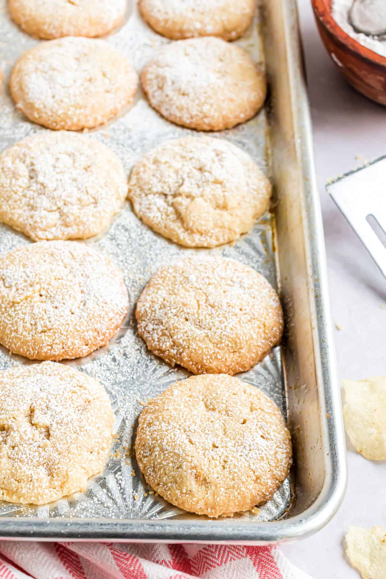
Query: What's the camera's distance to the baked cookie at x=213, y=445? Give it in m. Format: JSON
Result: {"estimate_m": 0.38}
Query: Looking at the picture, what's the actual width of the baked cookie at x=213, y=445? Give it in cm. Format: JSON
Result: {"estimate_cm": 7}
